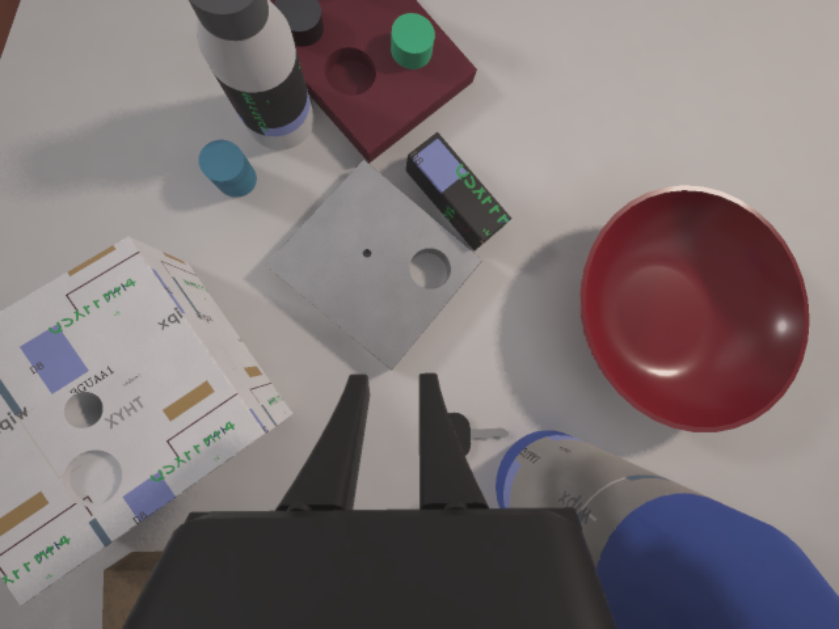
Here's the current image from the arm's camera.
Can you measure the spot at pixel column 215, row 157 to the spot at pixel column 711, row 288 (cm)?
about 32 cm
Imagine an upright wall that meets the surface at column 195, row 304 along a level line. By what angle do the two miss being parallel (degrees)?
about 0 degrees
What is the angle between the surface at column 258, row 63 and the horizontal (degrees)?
about 65 degrees
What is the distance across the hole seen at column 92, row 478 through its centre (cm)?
about 2 cm
